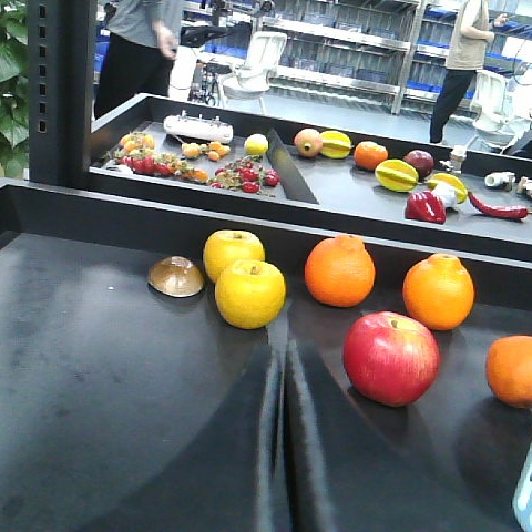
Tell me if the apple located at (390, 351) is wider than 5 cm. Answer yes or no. yes
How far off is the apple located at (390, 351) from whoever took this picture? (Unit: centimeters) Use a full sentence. The camera sees the apple located at (390, 351) at a depth of 53.1 cm.
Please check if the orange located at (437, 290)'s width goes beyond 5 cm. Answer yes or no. yes
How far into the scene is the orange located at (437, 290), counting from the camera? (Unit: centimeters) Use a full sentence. Relative to the camera, the orange located at (437, 290) sits at a depth of 70.1 cm.
